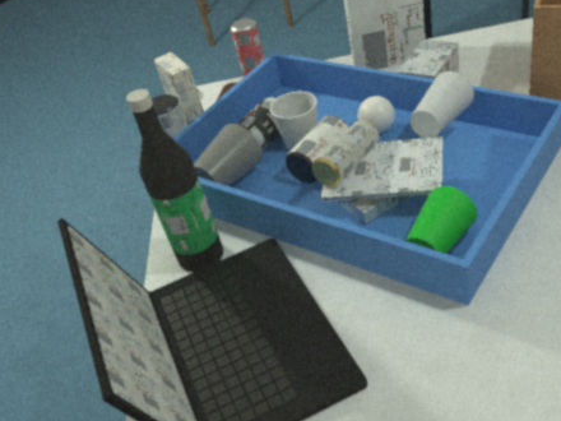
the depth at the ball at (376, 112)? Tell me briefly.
Maybe 46.6 in.

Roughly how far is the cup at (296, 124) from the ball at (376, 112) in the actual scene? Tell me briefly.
About 5.7 in, straight-line.

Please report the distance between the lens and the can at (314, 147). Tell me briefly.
I'd say 44.5 in.

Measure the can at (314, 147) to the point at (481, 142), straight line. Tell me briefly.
Roughly 11.5 in.

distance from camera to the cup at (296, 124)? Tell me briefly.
46.7 in, roughly.

